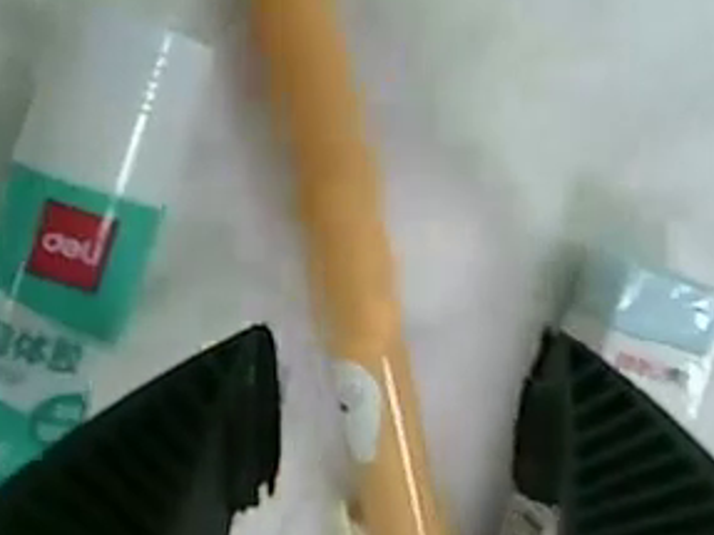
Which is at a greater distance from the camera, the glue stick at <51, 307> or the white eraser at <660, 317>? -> Probably the white eraser.
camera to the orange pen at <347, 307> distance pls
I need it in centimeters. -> Maybe 15.3 cm.
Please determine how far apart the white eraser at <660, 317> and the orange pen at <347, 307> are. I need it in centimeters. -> Around 4.5 cm.
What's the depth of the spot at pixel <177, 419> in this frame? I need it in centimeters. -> Depth: 11.5 cm.
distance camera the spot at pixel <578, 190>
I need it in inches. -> The camera is 6.6 in from the spot at pixel <578, 190>.
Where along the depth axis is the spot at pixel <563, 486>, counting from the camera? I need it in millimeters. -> About 109 mm.
